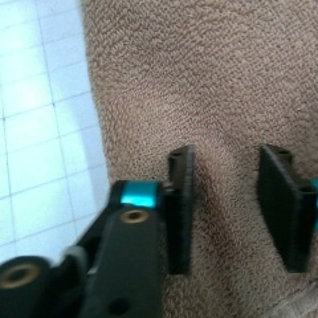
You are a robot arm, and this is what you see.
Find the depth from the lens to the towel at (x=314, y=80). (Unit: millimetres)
109 millimetres
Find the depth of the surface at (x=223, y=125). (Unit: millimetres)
113 millimetres
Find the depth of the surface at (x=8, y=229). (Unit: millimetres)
122 millimetres
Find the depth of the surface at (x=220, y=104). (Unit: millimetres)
115 millimetres
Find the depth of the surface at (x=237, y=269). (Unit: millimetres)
88 millimetres
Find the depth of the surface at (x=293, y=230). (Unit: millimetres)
70 millimetres
